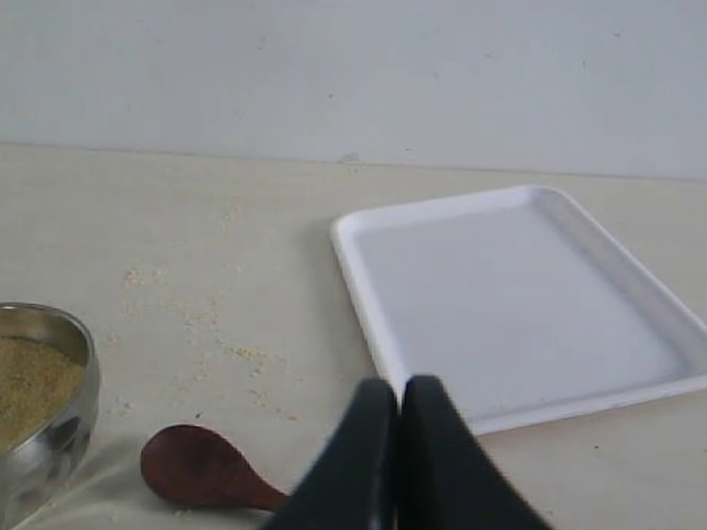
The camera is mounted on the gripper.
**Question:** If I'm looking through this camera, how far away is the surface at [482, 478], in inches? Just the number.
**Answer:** 3.4

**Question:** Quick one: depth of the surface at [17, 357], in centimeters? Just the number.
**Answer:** 42.2

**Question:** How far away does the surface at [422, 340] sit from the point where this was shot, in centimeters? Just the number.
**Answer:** 47.5

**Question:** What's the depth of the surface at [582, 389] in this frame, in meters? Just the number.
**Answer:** 0.427

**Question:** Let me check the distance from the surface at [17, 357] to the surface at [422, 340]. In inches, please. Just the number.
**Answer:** 8.9

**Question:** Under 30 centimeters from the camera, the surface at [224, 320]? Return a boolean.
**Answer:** False

